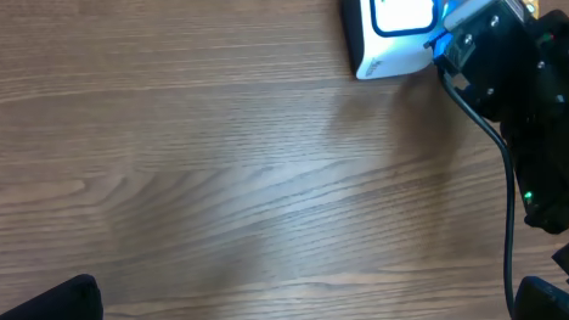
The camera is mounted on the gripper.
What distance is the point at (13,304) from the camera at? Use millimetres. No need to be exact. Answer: 376 millimeters.
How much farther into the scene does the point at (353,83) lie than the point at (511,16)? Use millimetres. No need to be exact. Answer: 187 millimeters.
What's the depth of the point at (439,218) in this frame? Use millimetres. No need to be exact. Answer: 437 millimeters.
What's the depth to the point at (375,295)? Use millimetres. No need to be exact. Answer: 417 millimeters.
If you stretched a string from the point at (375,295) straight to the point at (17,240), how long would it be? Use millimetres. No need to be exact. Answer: 358 millimeters.
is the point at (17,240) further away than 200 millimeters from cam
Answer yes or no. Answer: Yes.
